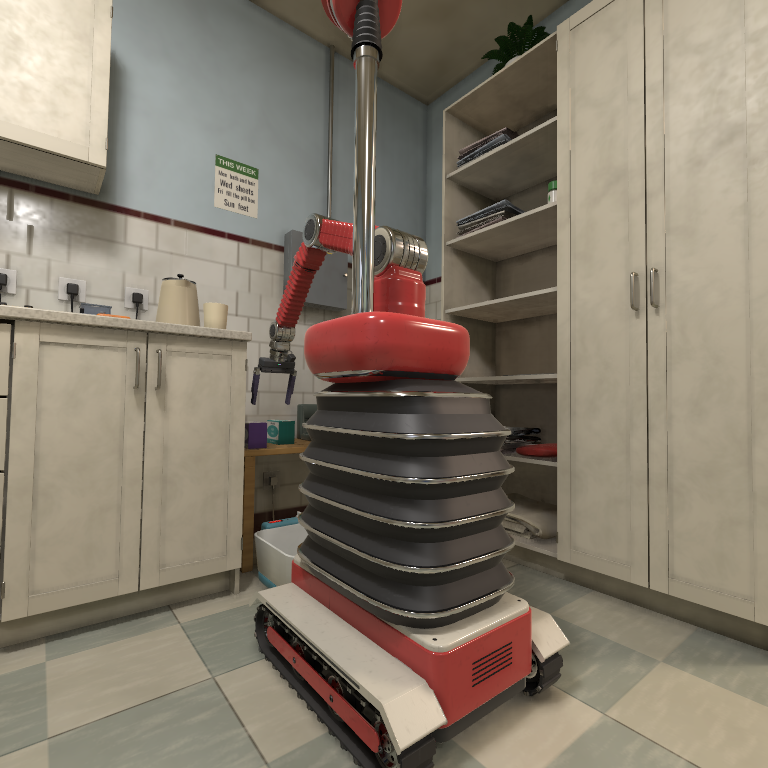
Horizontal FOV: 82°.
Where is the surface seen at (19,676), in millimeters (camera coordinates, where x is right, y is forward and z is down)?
(-842, 1010, 675)

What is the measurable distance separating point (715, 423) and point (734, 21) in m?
1.109

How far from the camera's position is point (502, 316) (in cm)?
212.6

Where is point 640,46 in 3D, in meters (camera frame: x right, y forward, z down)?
(0.816, 1.391, -1.074)

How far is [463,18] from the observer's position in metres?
2.150

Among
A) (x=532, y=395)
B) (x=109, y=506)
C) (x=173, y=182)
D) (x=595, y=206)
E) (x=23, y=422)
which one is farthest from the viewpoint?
(x=532, y=395)

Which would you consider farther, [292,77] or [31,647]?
[292,77]

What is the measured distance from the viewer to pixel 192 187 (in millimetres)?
1894

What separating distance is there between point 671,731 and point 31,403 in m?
1.621

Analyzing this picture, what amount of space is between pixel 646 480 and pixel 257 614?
1.189 metres

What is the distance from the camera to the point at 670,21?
1330 millimetres

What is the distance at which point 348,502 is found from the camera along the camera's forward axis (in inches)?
36.98

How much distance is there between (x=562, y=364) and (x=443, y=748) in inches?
46.51

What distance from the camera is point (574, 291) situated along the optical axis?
5.057 feet

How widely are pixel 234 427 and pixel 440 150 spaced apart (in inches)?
85.77

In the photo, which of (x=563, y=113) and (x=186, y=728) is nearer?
(x=186, y=728)

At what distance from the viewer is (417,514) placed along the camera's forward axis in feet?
2.700

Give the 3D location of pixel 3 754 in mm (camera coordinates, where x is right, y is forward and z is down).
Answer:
(-687, 790, 669)

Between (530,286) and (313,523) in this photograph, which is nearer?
(313,523)

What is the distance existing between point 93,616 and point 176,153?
1.751 meters

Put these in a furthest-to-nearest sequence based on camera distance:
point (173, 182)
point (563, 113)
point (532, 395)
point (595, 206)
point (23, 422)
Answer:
point (532, 395) → point (173, 182) → point (563, 113) → point (595, 206) → point (23, 422)

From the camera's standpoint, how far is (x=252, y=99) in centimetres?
207.0

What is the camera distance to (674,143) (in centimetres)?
131.1
